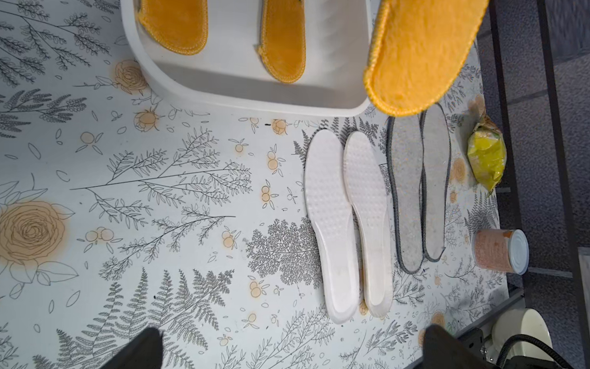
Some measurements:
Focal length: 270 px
Question: Which is farther from the spot the photo was taken from, the spot at pixel [465, 89] or the spot at pixel [360, 5]?
Answer: the spot at pixel [465, 89]

Question: Is there a yellow snack bag in view? (Y/N)
Answer: Y

Question: Distance from camera to the spot at pixel [463, 129]: does it exceed 100 cm? (Y/N)
Answer: N

